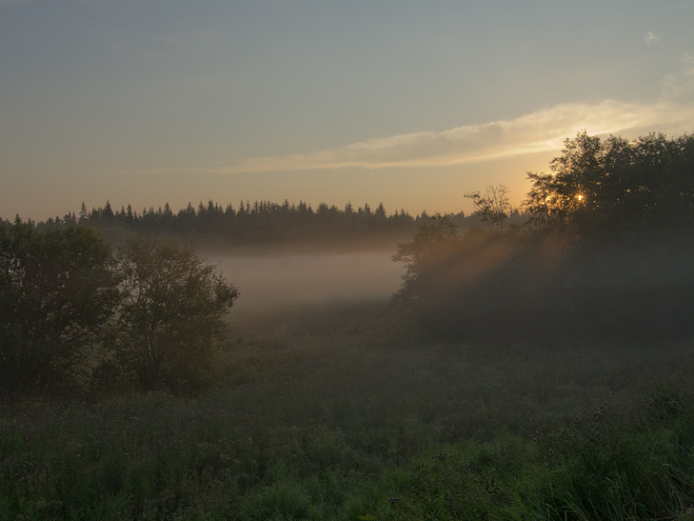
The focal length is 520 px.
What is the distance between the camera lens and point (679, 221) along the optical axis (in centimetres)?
2517

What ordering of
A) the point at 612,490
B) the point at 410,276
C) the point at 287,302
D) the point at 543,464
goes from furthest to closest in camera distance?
the point at 287,302, the point at 410,276, the point at 543,464, the point at 612,490

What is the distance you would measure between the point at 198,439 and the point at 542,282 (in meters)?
20.7

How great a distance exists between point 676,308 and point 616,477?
2269cm

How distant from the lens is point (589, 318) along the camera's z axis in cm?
2562

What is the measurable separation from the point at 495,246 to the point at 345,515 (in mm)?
24441

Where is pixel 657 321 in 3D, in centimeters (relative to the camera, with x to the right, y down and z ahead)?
(1442, 285, 2426)

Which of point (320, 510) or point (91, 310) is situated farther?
point (91, 310)

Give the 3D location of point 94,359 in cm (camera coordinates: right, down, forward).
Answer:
(-851, 335, 1742)

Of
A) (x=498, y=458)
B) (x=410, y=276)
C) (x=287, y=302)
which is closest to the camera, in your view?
(x=498, y=458)

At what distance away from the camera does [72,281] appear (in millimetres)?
16155

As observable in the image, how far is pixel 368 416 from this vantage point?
12.3 m

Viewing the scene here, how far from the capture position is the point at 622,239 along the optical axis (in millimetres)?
25524

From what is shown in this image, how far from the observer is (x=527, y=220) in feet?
97.7

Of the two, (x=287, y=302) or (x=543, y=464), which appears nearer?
(x=543, y=464)

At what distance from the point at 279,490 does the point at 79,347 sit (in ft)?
36.9

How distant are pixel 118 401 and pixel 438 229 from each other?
24.0m

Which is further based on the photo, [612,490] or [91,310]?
[91,310]

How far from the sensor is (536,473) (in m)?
5.50

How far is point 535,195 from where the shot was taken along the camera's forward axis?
95.3 feet

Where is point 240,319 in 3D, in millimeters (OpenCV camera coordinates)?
(-7357, 4104, 35781)

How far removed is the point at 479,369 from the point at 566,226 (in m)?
12.6

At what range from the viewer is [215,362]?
62.1 feet
